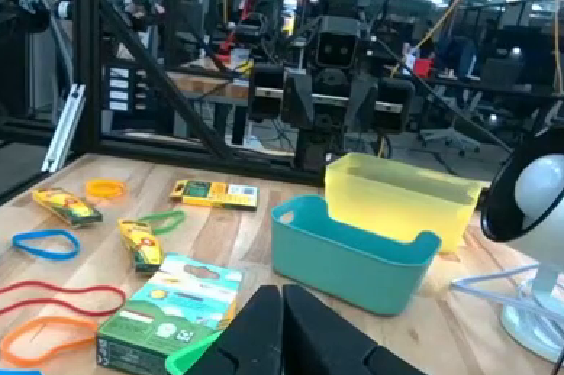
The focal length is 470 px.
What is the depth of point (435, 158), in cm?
345.6
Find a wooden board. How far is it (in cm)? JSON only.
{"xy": [445, 335], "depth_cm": 41.3}
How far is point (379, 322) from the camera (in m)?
0.42
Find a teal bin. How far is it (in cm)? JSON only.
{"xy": [366, 268], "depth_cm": 41.4}
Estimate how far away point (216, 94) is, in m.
1.72
